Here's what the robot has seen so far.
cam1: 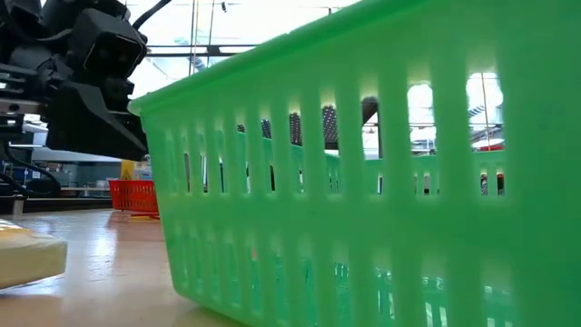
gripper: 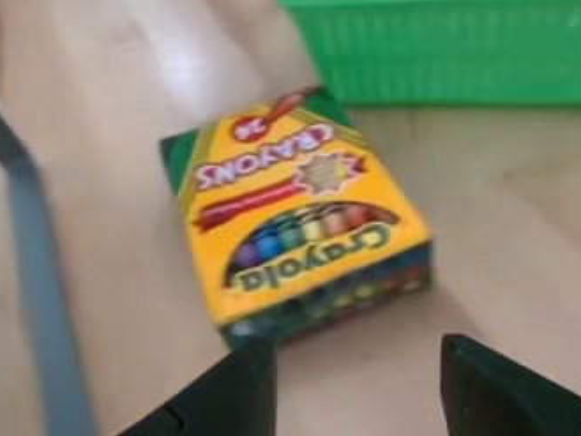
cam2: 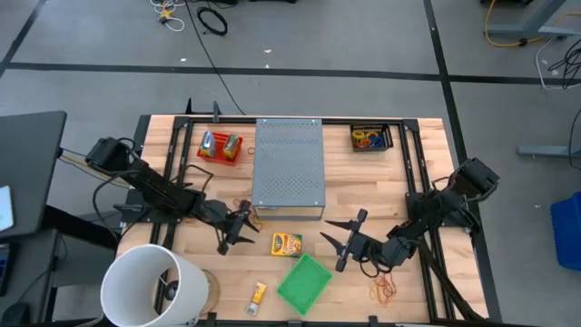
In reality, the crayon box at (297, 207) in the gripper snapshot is 2.8 inches wide.
